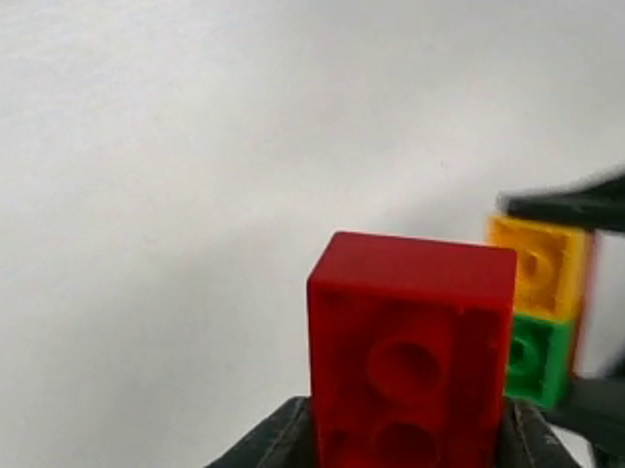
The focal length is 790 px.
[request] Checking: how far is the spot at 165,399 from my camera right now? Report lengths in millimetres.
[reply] 376 mm.
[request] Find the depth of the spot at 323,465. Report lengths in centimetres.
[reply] 13.5 cm.
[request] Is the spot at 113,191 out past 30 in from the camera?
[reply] Nope.
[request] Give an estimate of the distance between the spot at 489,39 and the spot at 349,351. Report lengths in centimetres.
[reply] 40.7 cm.
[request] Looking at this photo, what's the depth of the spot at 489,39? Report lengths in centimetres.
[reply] 49.3 cm.
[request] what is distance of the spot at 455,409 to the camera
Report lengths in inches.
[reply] 4.9 in.
